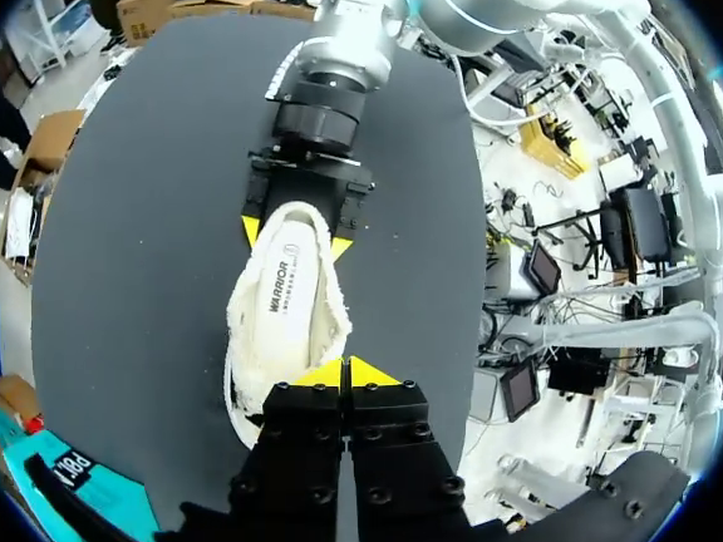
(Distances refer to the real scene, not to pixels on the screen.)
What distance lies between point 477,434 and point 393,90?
163.9 cm

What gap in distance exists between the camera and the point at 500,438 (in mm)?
1278

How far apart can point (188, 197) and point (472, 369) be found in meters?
0.437

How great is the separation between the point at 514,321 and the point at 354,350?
1.084 meters

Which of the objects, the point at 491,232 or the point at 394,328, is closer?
the point at 394,328

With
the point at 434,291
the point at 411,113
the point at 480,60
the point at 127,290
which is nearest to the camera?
the point at 127,290

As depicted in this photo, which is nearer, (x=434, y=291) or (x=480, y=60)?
(x=434, y=291)

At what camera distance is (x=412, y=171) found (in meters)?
0.351

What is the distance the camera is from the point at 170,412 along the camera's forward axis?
0.703 feet

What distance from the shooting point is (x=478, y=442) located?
121.8cm

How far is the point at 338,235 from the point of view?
267mm

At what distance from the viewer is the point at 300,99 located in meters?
0.188

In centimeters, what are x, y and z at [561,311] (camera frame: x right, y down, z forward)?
(103.7, 21.8, 107.4)

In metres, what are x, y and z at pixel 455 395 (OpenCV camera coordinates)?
(0.133, 0.176, 0.328)

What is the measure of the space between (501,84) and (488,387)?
1711 mm

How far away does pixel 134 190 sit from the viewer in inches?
9.02

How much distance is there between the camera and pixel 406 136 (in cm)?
35.9

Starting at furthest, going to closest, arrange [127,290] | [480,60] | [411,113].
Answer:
[480,60] > [411,113] > [127,290]

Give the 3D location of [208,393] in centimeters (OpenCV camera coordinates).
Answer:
(-16.6, 13.7, 23.5)

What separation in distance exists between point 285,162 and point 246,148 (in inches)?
3.54

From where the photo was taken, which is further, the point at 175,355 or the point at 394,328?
the point at 394,328

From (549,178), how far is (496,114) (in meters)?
0.892

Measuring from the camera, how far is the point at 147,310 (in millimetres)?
224
